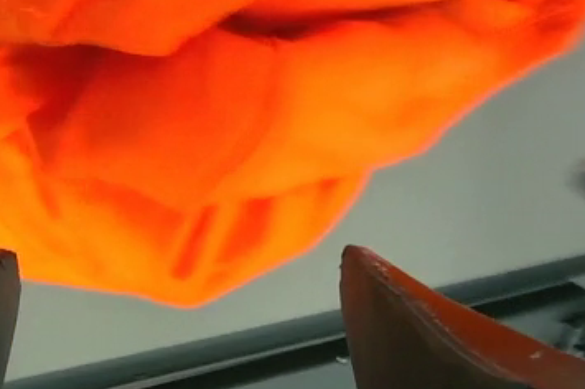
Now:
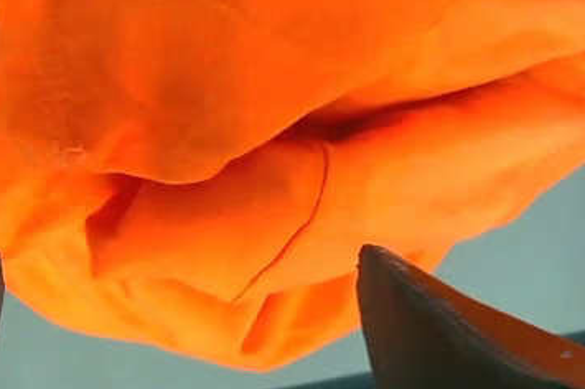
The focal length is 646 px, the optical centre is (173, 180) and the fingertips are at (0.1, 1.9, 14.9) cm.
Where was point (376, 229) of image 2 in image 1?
[318, 139]
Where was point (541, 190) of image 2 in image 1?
[447, 122]
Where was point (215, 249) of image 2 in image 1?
[165, 144]
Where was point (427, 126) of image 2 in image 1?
[361, 37]
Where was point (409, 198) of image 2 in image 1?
[346, 109]
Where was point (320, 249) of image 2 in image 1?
[265, 155]
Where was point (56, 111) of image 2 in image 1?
out of view
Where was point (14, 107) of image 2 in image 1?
out of view
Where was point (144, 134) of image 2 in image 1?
out of view
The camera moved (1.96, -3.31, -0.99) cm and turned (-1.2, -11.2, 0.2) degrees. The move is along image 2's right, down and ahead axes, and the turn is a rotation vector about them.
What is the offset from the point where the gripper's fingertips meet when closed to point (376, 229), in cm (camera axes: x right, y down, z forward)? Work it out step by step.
Match in image 1: (318, 139)
Lens distortion: small
With the camera's turn undone = (318, 139) rotated by (1.2, 11.2, -0.2) degrees = (459, 121)
Shift in y = 121 - 229 = -108 px
Pixels from centre = 121 - 180 = -59 px
Depth = (focal length * move down - pixels from centre * move ahead) / shift = (646 * (-3.31) - (-59) * (-0.99)) / (-108) = (-2138.26 - 58.41) / (-108) = -2196.67 / (-108) = 20.3 cm
Right of the camera = (x - centre x) * depth / focal length = (376 - 173) * 20.3 / 646 = 6.4 cm
Down from the camera = (y - centre y) * depth / focal length = (229 - 180) * 20.3 / 646 = 1.5 cm
From the fingertips = (right, down, depth) - fingertips = (6.4, 1.5, 20.3) - (0.1, 1.9, 14.9) = (6.3, -0.4, 5.4) cm
Would the fingertips close on that exact spot? no
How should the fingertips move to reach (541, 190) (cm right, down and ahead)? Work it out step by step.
Match in image 1: (447, 122)
Lens distortion: small
With the camera's turn undone = (447, 122) rotated by (1.2, 11.2, -0.2) degrees = (612, 100)
Shift in y = 100 - 190 = -90 px
Pixels from centre = 100 - 180 = -80 px
Depth = (focal length * move down - pixels from centre * move ahead) / shift = (646 * (-3.31) - (-80) * (-0.99)) / (-90) = (-2138.26 - 79.2) / (-90) = -2217.46 / (-90) = 24.6 cm
Right of the camera = (x - centre x) * depth / focal length = (541 - 173) * 24.6 / 646 = 14.0 cm
Down from the camera = (y - centre y) * depth / focal length = (190 - 180) * 24.6 / 646 = 0.4 cm
From the fingertips = (right, down, depth) - fingertips = (14.0, 0.4, 24.6) - (0.1, 1.9, 14.9) = (13.9, -1.5, 9.7) cm
Would the fingertips close on that exact spot? no
